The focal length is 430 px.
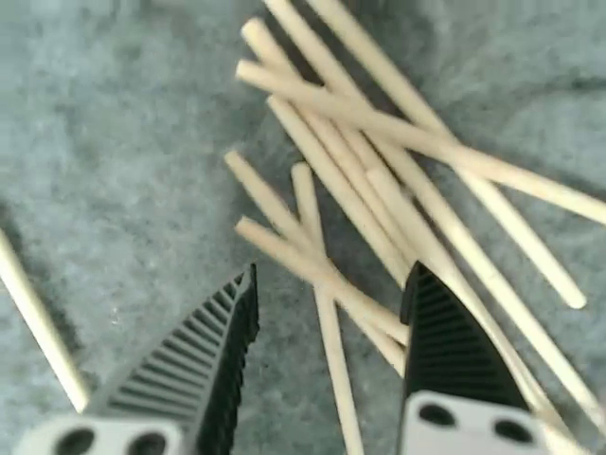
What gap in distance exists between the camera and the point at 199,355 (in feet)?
0.303

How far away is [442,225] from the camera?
0.127 m

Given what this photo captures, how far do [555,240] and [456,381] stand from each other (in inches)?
2.96

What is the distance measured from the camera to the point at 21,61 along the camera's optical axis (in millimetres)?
112

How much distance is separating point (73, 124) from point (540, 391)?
165mm

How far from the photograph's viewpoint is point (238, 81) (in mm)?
116

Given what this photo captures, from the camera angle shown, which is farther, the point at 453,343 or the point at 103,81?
the point at 103,81

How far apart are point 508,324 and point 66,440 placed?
12.6 centimetres

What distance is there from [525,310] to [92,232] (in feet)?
0.440

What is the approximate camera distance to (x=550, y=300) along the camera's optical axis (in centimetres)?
13.7

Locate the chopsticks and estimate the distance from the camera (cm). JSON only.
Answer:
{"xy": [379, 181], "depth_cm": 11.9}

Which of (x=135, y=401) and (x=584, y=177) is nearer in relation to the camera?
(x=135, y=401)

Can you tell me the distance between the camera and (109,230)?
0.124m

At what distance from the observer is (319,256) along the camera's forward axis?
0.128 meters

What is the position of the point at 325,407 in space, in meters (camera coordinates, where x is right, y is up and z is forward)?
(0.008, -0.059, 0.143)

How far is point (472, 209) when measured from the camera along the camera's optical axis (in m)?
0.129

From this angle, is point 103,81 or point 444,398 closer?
point 444,398

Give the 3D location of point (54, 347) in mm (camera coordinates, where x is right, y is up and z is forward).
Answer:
(-76, -36, 132)
